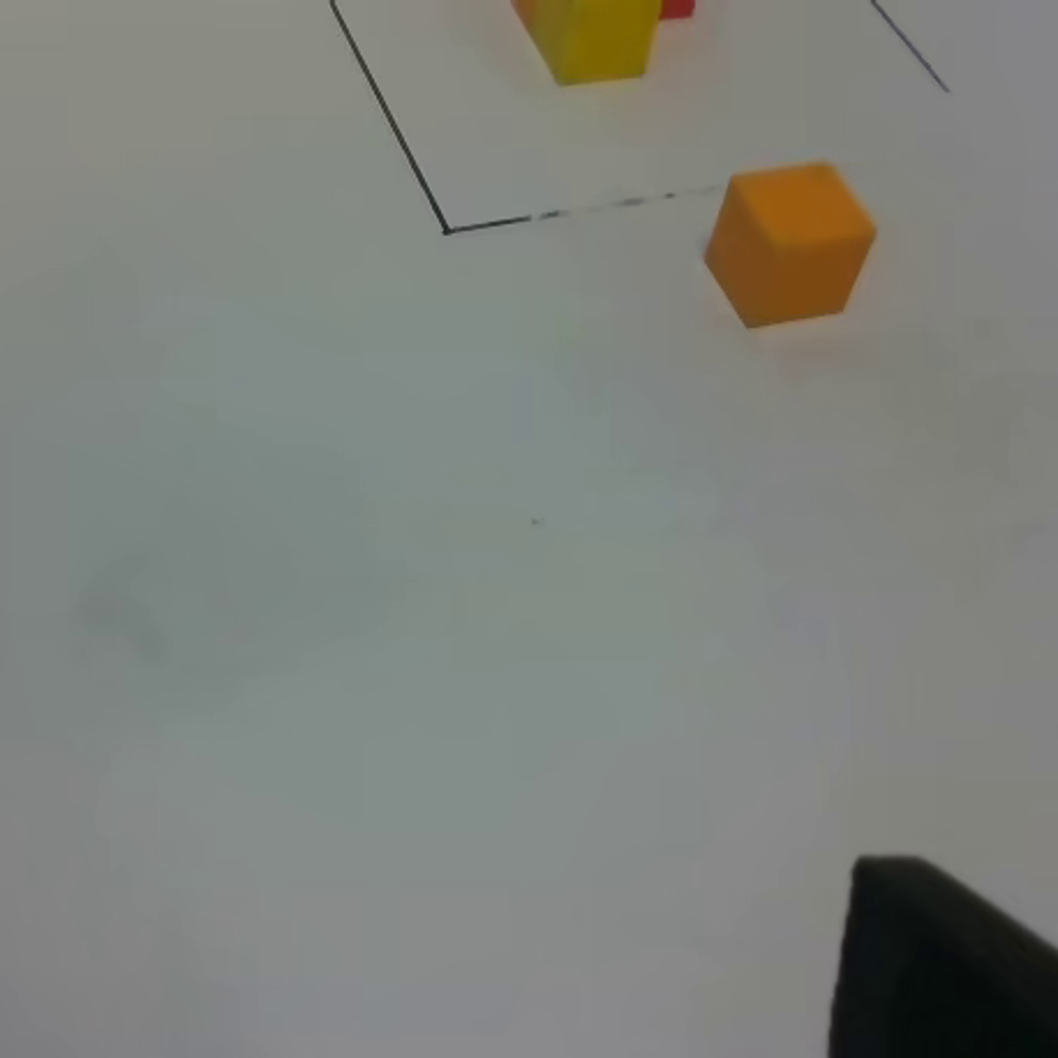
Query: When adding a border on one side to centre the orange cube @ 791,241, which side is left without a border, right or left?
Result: left
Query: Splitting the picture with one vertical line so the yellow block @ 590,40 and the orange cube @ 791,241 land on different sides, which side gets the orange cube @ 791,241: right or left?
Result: right
